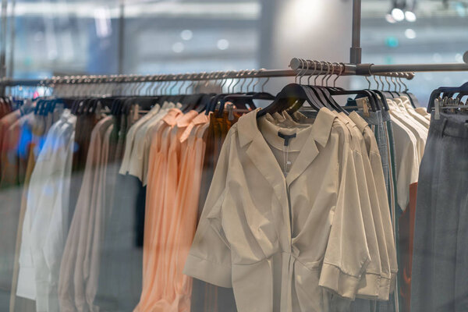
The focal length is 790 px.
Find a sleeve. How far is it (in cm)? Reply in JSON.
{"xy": [345, 235], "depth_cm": 191.4}
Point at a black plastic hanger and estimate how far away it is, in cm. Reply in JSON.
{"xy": [292, 99], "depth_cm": 209.6}
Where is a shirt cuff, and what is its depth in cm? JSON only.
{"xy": [208, 271], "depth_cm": 212.1}
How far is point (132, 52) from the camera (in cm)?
294.4
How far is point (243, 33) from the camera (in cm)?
266.1
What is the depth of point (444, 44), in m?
2.220
